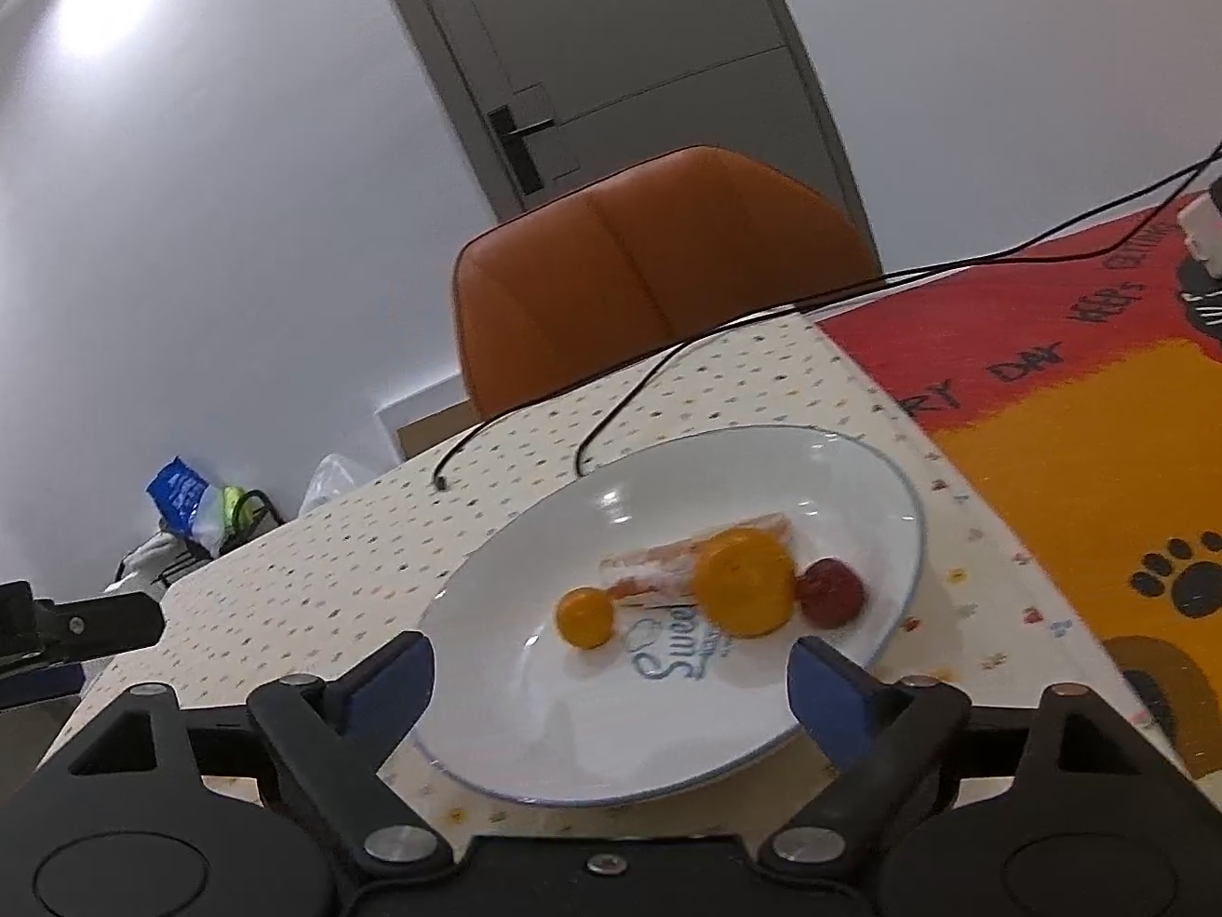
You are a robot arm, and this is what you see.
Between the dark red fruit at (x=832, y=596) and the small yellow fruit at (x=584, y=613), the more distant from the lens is the small yellow fruit.
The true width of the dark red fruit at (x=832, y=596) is 2.3 cm.
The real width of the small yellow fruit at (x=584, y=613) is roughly 2.4 cm.
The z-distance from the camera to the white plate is 26.2 cm.
